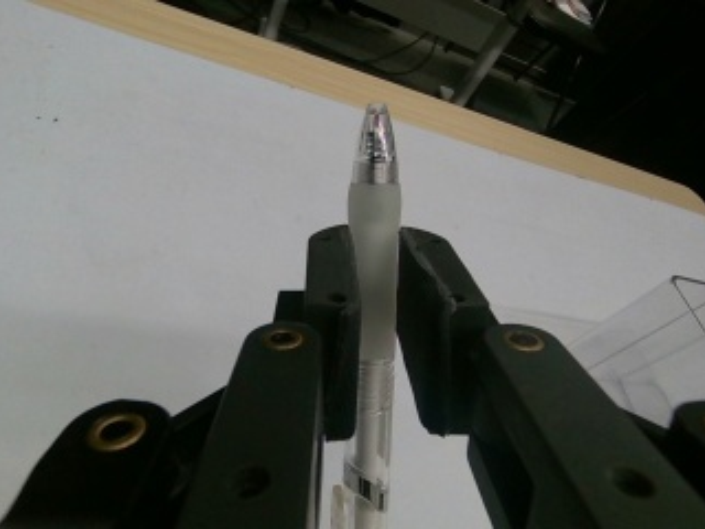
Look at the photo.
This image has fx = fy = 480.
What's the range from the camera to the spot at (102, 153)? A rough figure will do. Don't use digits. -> twenty-six centimetres
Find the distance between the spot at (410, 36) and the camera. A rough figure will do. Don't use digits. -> two hundred six centimetres
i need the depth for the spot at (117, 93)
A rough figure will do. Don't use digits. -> twenty-nine centimetres
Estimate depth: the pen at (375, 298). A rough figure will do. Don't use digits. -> ten centimetres
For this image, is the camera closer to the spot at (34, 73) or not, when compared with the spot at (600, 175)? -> yes
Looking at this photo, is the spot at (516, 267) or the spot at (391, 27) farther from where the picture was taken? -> the spot at (391, 27)
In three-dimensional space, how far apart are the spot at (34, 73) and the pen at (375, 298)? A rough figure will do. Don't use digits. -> twenty-eight centimetres
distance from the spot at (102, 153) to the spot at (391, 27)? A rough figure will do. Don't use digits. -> two hundred two centimetres
